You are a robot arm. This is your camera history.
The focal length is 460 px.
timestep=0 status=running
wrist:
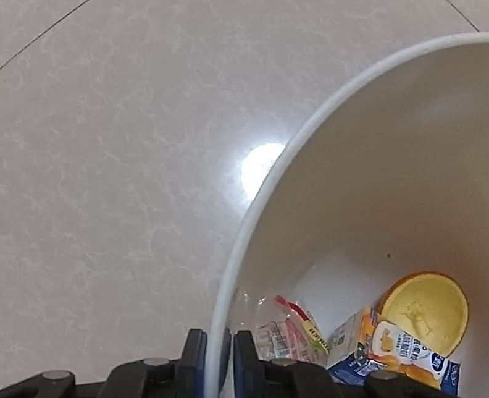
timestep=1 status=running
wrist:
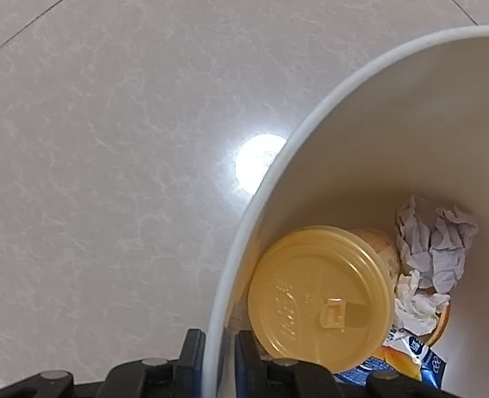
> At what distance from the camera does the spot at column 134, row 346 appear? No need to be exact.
about 14 in
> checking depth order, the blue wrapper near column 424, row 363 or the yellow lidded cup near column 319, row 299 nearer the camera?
the yellow lidded cup
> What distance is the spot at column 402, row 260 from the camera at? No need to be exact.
about 12 in
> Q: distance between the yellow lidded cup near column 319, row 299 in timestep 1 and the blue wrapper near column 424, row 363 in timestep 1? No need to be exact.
about 5 in
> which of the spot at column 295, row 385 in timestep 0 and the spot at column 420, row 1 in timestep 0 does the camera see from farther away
the spot at column 420, row 1 in timestep 0
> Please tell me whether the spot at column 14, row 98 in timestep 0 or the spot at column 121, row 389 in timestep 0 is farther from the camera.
the spot at column 14, row 98 in timestep 0
